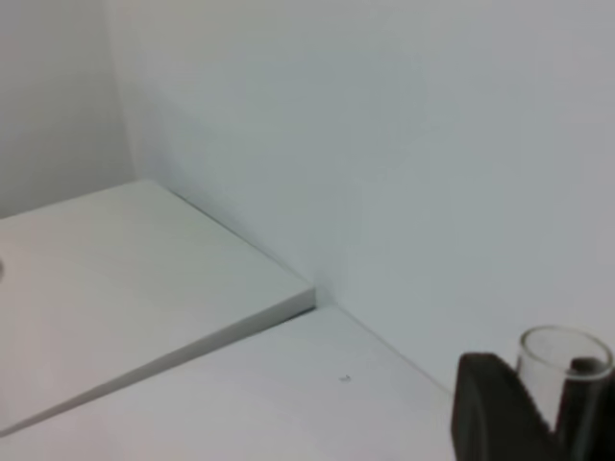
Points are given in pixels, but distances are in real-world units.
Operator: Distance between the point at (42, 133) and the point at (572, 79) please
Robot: Approximately 118.6 centimeters
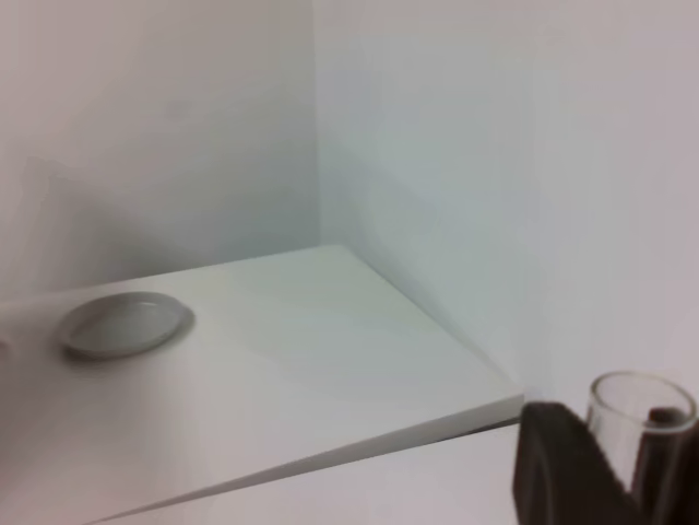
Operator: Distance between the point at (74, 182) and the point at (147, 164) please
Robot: Approximately 14.4 centimeters
